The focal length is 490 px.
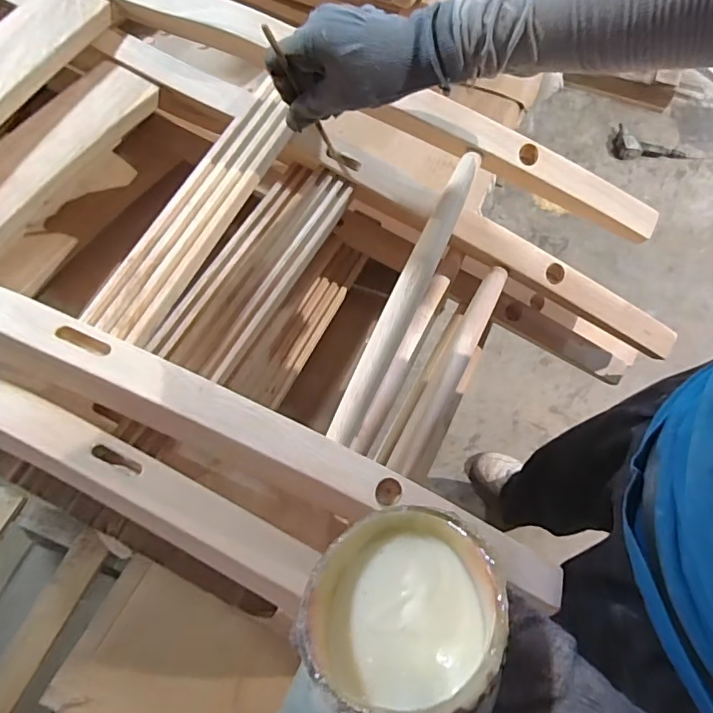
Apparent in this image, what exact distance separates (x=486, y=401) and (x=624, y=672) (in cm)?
93.0

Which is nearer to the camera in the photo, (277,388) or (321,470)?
(321,470)

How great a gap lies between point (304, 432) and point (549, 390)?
3.647 ft

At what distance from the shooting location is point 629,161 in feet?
5.17

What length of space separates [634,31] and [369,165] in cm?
25.8

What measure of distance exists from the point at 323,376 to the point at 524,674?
1.319 feet

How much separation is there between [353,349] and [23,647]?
3.476 feet

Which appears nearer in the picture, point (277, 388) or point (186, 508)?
point (186, 508)

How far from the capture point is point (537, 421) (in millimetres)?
1287

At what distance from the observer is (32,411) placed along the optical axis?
40.3 centimetres

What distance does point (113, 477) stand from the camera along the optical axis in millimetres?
389

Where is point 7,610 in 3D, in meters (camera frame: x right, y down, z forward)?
(-0.849, 0.614, 1.431)

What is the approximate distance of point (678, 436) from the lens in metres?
0.34

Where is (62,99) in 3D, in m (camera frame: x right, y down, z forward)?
(-0.309, -0.276, 0.540)

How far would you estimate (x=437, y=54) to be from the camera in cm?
29.6

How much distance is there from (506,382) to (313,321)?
88.3cm

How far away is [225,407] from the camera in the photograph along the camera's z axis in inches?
14.29

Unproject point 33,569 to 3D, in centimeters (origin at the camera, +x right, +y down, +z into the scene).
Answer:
(-75.1, 49.1, 135.0)

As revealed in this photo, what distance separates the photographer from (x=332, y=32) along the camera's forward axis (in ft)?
1.00

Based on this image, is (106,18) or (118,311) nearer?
(118,311)

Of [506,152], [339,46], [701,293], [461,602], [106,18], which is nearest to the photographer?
[461,602]

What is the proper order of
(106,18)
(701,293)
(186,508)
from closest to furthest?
(186,508)
(106,18)
(701,293)

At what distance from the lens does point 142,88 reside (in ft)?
1.77
